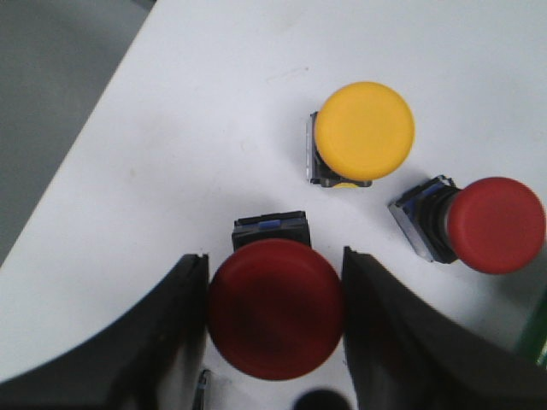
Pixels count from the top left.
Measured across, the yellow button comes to 3.8 centimetres.
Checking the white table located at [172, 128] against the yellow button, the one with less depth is the yellow button.
